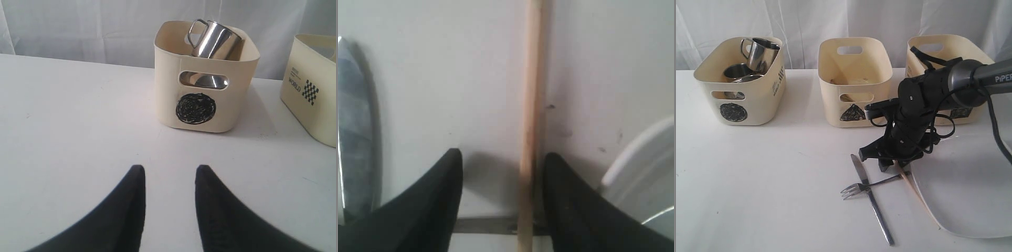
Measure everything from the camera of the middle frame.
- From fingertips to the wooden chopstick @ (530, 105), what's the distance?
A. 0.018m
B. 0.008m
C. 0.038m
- C
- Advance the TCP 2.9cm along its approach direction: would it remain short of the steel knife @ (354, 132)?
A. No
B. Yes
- A
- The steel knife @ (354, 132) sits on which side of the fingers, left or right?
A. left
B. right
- A
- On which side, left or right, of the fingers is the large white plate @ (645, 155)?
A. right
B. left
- A
